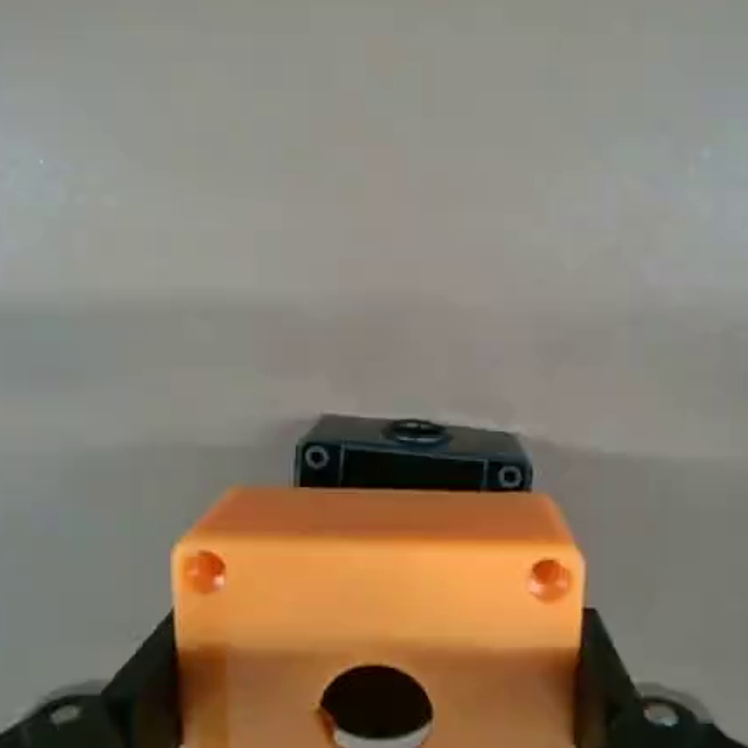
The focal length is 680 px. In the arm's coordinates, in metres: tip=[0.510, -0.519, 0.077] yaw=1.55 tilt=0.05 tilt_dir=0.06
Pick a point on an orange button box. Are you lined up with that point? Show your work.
Orange button box: pixel (378, 632)
Going straight down, the gripper lands at: (388, 625)
Gap right in the image ≈ 0.000 m
Gap up in the image ≈ 0.013 m
Image right, in the arm's axes = (cos(yaw), sin(yaw)) = (cos(1.55), sin(1.55)) = (0.021, 1.000)
Image up, in the arm's axes = (-sin(yaw), cos(yaw)) = (-1.000, 0.021)
Move = gap right · image right + gap up · image up = 0.000 · (0.021, 1.000) + 0.013 · (-1.000, 0.021) = (-0.013, 0.000) m
New position = tip + move = (0.510, -0.519) + (-0.013, 0.000) = (0.497, -0.519) m
Length of the move = √((-0.013)² + 0.000²) = 0.013 m
Lined up (within 0.02 m)? 0.013 < 0.02, so yes
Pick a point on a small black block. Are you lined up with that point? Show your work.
Small black block: pixel (413, 454)
Going straight down, the gripper lands at: (388, 625)
Gap right in the image ≈ 0.004 m
Gap up in the image ≈ 0.029 m
Image right, in the arm's axes = (cos(yaw), sin(yaw)) = (cos(1.55), sin(1.55)) = (0.021, 1.000)
Image up, in the arm's axes = (-sin(yaw), cos(yaw)) = (-1.000, 0.021)
Move = gap right · image right + gap up · image up = 0.004 · (0.021, 1.000) + 0.029 · (-1.000, 0.021) = (-0.029, 0.005) m
New position = tip + move = (0.510, -0.519) + (-0.029, 0.005) = (0.481, -0.514) m
Length of the move = √((-0.029)² + 0.005²) = 0.029 m
Lined up (within 0.02 m)? 0.029 ≥ 0.02, so no
